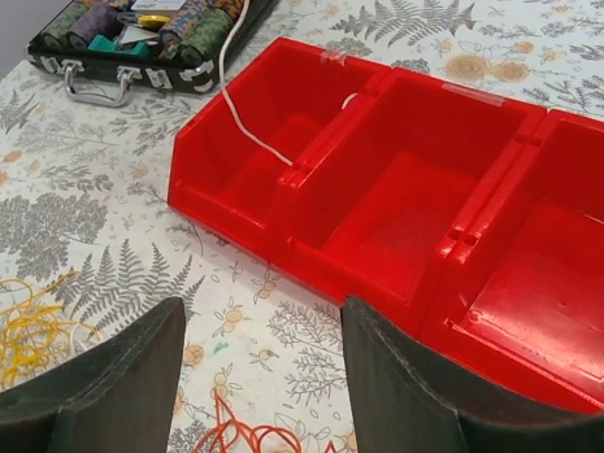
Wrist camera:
distance left right from fingers to the red tray at 466,226?
1. left: 121mm
2. right: 121mm
2. right: 121mm

Tell me the along-axis distance from the gripper's tips to the red tray at 466,226.
1. 123mm
2. 222mm
1. 123mm

